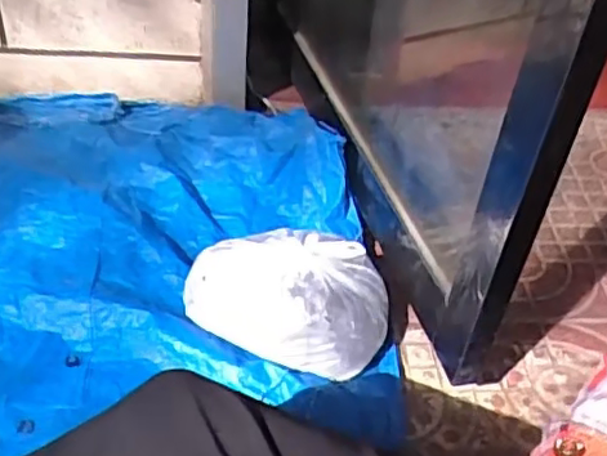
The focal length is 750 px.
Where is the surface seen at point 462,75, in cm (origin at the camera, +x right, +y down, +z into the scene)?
(34.1, -32.5, 165.7)

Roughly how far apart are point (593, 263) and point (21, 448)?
3.064ft

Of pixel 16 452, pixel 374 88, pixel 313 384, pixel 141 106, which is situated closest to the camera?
pixel 16 452

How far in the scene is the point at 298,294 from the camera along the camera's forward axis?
954 millimetres

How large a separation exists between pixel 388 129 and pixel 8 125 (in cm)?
67.7

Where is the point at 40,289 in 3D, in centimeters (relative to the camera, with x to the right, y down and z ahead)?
(-36.2, 8.6, 102.1)

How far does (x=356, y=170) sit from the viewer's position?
3.930ft

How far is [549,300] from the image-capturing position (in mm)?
1160

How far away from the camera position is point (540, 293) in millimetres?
1212

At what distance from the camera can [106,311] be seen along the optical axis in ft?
3.26

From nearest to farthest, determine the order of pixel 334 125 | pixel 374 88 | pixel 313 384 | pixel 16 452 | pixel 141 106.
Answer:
1. pixel 16 452
2. pixel 313 384
3. pixel 334 125
4. pixel 141 106
5. pixel 374 88

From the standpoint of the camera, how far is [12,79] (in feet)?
4.35

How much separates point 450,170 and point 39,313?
756 millimetres

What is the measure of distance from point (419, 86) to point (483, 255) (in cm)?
75.1

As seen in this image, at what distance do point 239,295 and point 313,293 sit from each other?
0.10 m

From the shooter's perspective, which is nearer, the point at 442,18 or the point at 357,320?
the point at 357,320

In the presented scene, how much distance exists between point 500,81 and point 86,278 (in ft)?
3.43

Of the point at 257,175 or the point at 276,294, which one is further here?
the point at 257,175

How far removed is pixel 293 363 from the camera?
0.96 meters

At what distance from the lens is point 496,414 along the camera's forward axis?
0.97 meters

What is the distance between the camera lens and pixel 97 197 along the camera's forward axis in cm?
117.6

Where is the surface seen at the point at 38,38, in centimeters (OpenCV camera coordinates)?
(-43.7, -30.9, 125.6)

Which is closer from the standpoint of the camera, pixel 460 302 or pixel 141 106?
pixel 460 302
